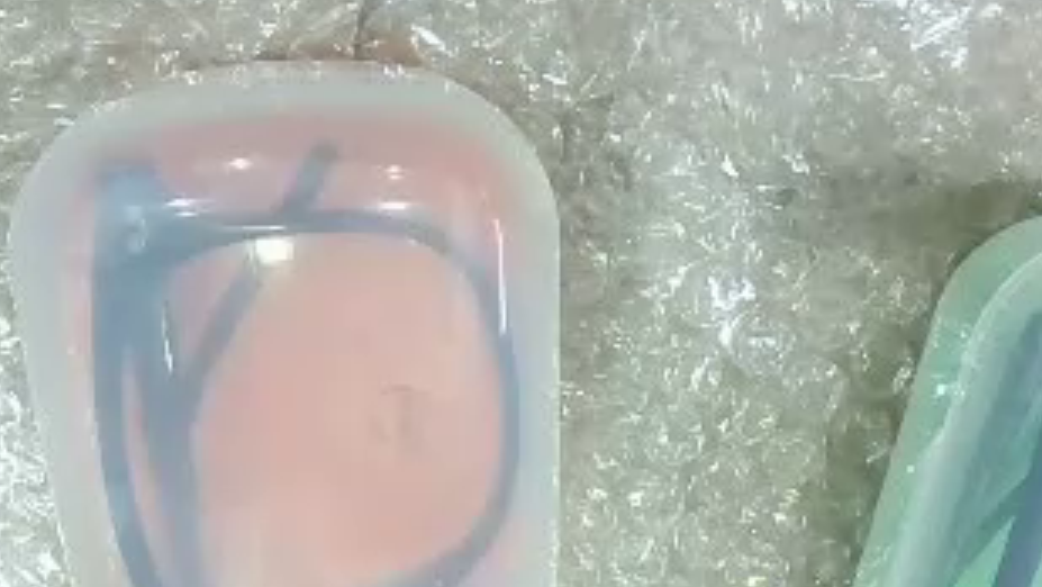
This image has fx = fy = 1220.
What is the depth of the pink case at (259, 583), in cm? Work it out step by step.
Physical size ≈ 6.9 cm
Opposite edges: (75, 583), (554, 583)
Apparent size = 554 - 75 = 479 px
Distance = focal length · physical size / apparent size = 1220 · 6.9 / 479 = 17.6 cm
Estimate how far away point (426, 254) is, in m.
0.150
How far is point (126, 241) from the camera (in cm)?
14.8
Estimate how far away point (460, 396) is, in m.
0.157
